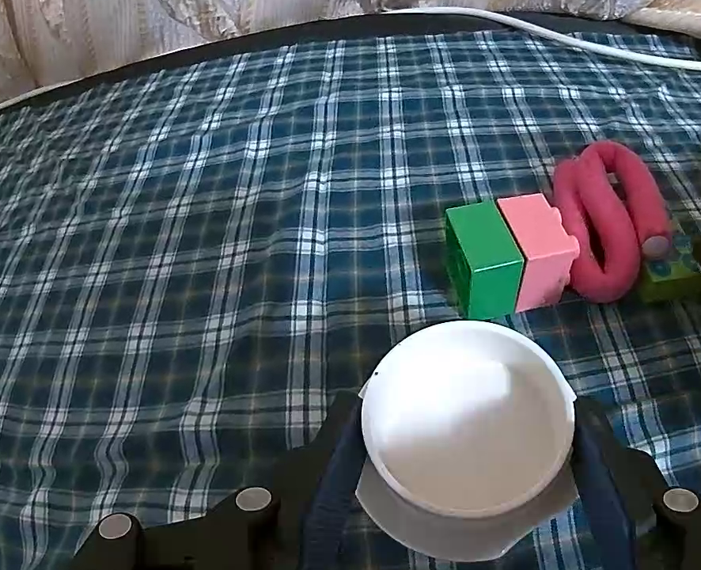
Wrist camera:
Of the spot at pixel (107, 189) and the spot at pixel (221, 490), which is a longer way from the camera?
the spot at pixel (107, 189)
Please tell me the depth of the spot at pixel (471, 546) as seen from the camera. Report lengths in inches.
4.0 inches
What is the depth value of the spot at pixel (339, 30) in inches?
14.2 inches
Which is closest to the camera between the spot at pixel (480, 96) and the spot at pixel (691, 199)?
the spot at pixel (691, 199)
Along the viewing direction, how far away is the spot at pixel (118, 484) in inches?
6.0 inches
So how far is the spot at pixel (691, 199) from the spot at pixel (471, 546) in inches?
8.3 inches
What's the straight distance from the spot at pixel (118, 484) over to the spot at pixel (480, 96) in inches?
11.0 inches
